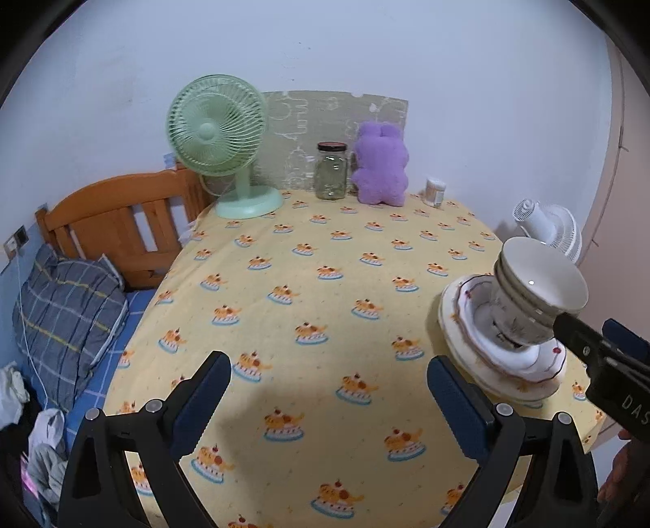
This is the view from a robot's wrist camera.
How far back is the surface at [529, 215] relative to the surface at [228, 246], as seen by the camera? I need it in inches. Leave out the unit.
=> 4.5
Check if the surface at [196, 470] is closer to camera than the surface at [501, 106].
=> Yes
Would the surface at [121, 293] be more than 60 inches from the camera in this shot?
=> No
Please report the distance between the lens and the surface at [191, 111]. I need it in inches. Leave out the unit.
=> 12.5
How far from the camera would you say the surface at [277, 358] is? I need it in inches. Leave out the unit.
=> 10.3
